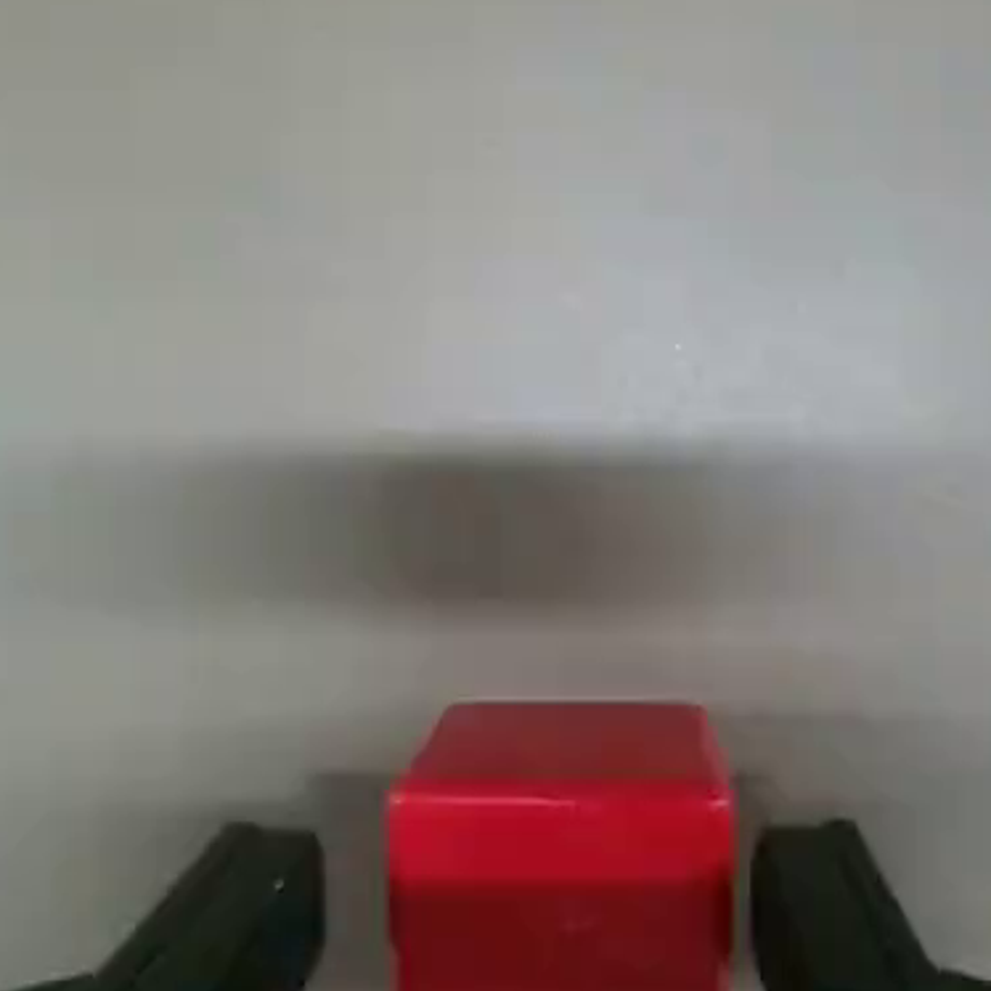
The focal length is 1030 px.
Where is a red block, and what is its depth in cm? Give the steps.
Location: (563, 851)
Endpoints: (390, 907), (730, 907)
Apparent size = 730 − 390 = 340 px
Actual size ≈ 4.8 cm
Distance from the camera = focal length × actual size / apparent size = 1030 × 4.8 / 340 = 14.5 cm
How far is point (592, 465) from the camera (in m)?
0.187
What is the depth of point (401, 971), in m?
0.144
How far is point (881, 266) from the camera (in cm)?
18.5
